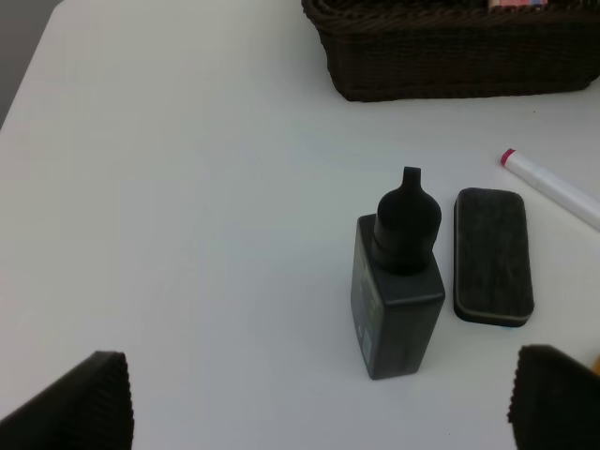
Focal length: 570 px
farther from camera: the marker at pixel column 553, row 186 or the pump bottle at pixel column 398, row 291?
The marker.

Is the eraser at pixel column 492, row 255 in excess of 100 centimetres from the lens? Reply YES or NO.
NO.

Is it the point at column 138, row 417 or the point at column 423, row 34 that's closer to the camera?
The point at column 138, row 417.

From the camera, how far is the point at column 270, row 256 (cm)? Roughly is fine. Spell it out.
Forty-four centimetres.

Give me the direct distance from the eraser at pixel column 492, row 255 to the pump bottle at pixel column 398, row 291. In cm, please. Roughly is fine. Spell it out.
Fourteen centimetres.

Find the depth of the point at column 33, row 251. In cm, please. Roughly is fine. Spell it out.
Forty-five centimetres.

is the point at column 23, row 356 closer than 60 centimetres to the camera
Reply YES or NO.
YES.

